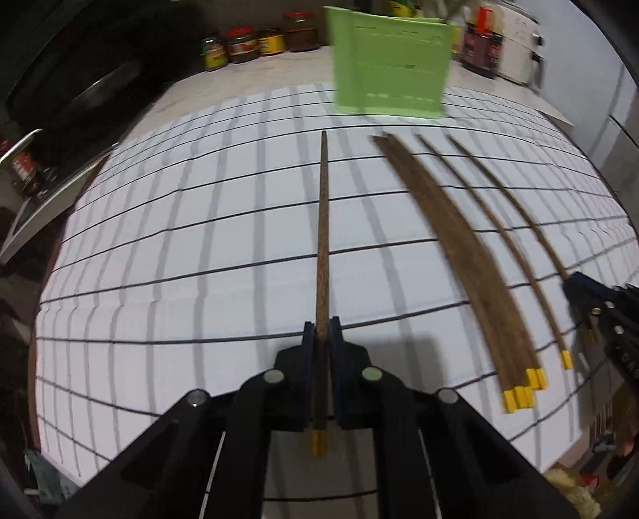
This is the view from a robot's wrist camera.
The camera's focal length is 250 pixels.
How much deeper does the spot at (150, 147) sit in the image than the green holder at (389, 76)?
66 millimetres
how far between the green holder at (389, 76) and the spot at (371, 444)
319 millimetres
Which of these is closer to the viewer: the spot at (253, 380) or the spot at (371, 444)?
the spot at (253, 380)
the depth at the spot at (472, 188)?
175 millimetres
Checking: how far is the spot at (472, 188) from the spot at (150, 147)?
405 millimetres
